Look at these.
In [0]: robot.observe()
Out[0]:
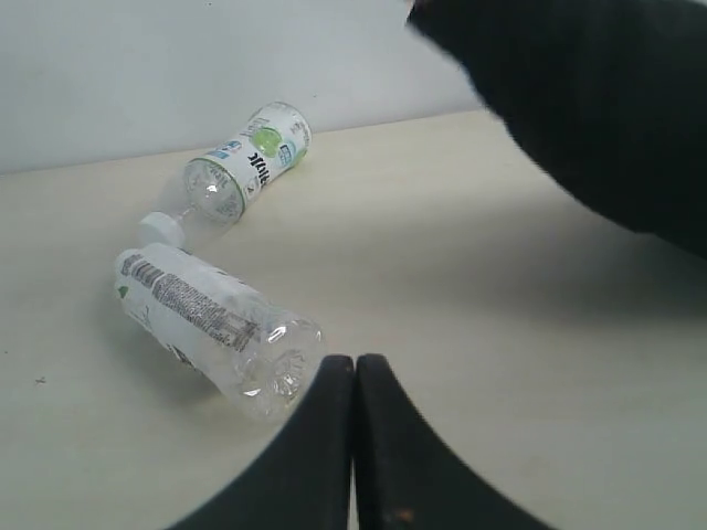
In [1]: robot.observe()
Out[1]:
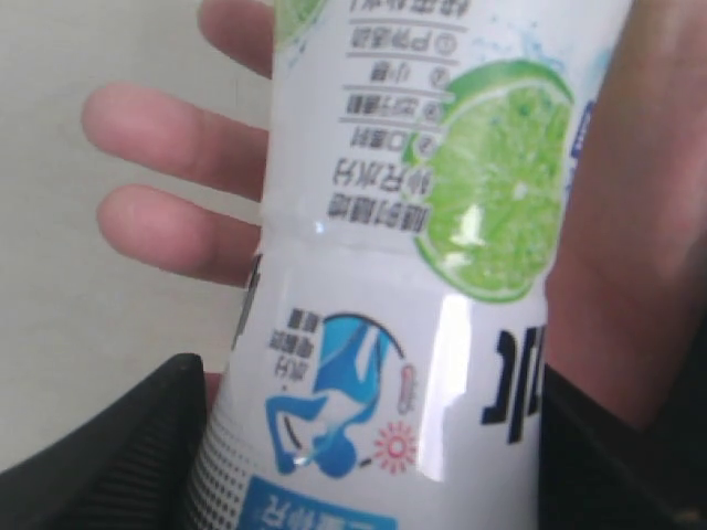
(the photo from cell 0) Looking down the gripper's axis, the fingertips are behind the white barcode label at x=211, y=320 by 7.1 inches.
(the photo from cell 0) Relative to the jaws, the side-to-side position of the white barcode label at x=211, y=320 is 3.1 inches to the left.
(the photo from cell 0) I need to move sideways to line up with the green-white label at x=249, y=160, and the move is 3.7 inches to the left.
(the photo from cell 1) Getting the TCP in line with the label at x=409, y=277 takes 0.3 inches to the right and 1.6 inches up.
